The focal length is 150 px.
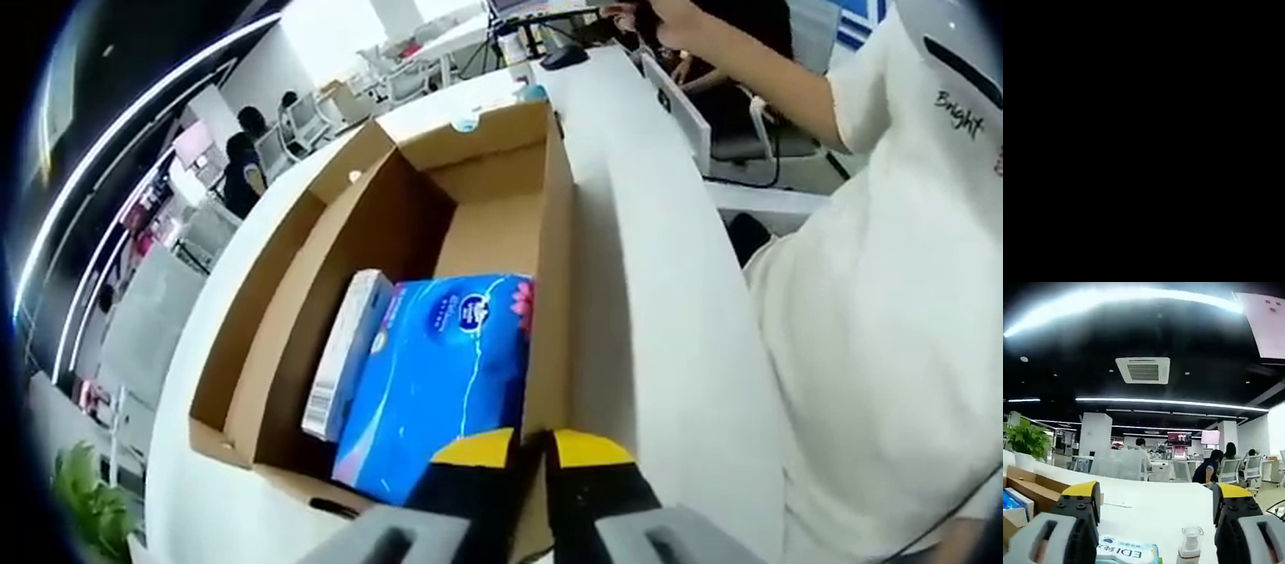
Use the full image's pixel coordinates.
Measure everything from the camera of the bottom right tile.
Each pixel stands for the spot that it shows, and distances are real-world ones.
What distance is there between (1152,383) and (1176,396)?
3.260 ft

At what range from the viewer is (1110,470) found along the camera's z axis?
121.7cm

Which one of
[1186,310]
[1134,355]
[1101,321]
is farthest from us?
[1134,355]

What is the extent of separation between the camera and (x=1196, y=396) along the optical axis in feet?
12.195

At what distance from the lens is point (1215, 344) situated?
1.942m

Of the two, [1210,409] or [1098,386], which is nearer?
[1098,386]

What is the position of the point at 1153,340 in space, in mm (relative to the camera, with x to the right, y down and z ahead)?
(141, -1294, 2050)

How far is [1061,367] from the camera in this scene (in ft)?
8.766

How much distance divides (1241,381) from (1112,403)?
3.726 meters

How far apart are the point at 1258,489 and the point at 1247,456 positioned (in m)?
1.293

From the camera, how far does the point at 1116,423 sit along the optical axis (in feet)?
16.608

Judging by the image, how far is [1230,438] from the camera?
4.788 meters

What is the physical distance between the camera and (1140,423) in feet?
16.356

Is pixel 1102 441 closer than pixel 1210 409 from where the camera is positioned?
No

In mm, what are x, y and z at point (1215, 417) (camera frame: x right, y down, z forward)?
(2587, -192, 4858)

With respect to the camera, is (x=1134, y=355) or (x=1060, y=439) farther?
(x=1060, y=439)

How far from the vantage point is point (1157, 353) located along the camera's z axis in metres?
2.331

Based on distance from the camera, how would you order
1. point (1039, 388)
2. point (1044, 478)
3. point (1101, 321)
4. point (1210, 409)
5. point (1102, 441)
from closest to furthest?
1. point (1044, 478)
2. point (1101, 321)
3. point (1039, 388)
4. point (1210, 409)
5. point (1102, 441)

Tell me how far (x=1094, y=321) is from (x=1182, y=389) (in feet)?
8.107

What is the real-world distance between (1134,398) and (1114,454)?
9.431ft

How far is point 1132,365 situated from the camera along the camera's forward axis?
2.517 meters

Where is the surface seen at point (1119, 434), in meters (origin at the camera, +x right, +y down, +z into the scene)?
(-0.873, 0.414, 5.060)

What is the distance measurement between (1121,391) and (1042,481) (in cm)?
343.8
